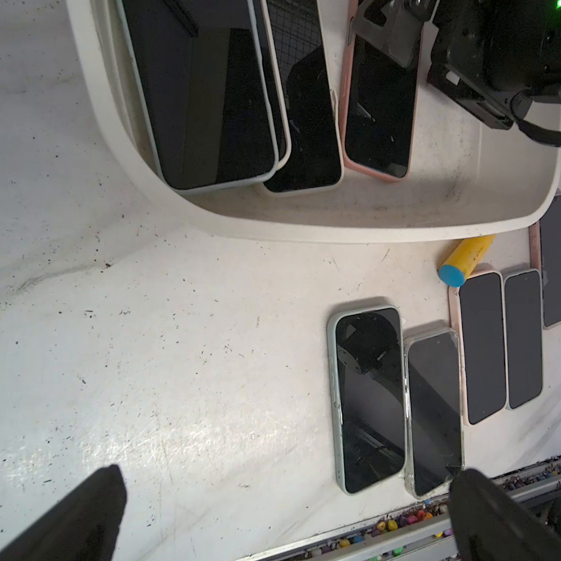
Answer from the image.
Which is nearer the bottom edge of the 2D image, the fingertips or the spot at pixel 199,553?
the spot at pixel 199,553
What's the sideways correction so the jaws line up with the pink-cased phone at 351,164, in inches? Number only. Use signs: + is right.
+1.9
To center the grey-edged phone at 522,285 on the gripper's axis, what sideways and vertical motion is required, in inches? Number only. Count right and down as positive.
[+10.7, +3.2]
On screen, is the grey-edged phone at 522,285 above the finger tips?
yes
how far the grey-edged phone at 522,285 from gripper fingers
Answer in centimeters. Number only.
41.0
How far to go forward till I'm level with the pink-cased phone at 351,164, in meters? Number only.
0.229
